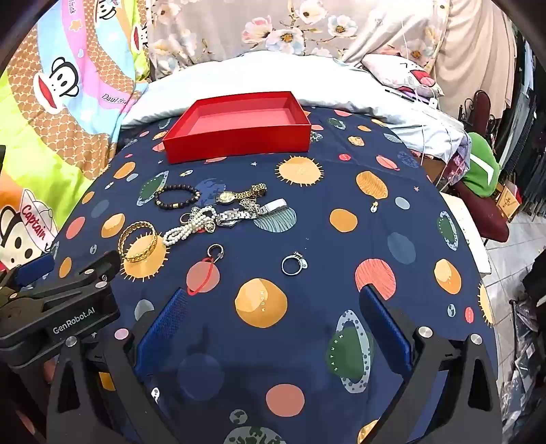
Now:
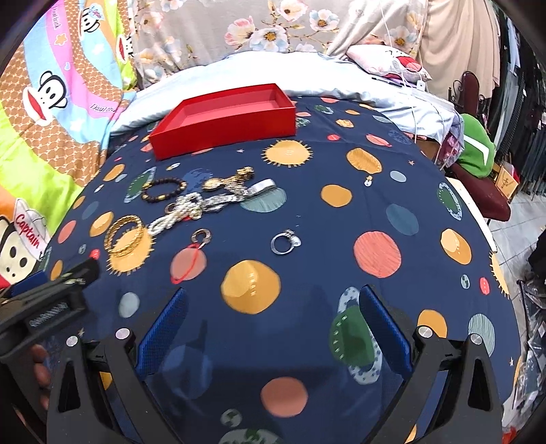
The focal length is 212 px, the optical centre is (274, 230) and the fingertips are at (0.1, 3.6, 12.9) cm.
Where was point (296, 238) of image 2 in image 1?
[303, 260]
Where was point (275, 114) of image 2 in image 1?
[290, 129]
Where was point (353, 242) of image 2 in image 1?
[354, 268]
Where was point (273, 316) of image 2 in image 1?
[280, 331]
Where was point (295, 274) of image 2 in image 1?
[302, 294]
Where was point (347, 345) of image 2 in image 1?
[341, 360]
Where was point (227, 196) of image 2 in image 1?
[241, 213]
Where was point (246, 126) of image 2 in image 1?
[260, 138]
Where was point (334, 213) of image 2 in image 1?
[340, 239]
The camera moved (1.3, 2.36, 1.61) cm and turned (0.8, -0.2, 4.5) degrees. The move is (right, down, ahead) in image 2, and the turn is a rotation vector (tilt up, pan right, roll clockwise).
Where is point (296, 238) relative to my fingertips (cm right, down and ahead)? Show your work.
Match in image 1: (303, 260)
Lens distortion: small
Corrected for the turn = (303, 260) rotated by (-0.8, 0.2, -4.5) degrees = (306, 261)
Shift in y = 261 - 238 = 23 px
Pixels from centre = 261 - 230 = 31 px
Depth = (focal length * move down - pixels from centre * move ahead) / shift = (212 * 2.36 - 31 * 1.61) / 23 = (500.32 - 49.91) / 23 = 450.41 / 23 = 19.6 cm
Right of the camera = (x - centre x) * depth / focal length = (296 - 274) * 19.6 / 212 = 2.0 cm
Down from the camera = (y - centre y) * depth / focal length = (238 - 230) * 19.6 / 212 = 0.7 cm
Offset = (right, down, depth) - fingertips = (2.0, 0.7, 19.6) - (0.1, 3.6, 12.9) = (1.9, -2.9, 6.7) cm
Between the fingers? no
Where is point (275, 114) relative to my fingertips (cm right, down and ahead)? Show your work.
Match in image 1: (290, 129)
Lens distortion: too large to triangulate
Estimated depth: about 28.2 cm
Right of the camera: about 0.2 cm
Down from the camera: about -17.2 cm
Offset = (right, down, depth) - fingertips = (0.2, -17.2, 28.2) - (0.1, 3.6, 12.9) = (0.1, -20.8, 15.3) cm
Between the fingers? no
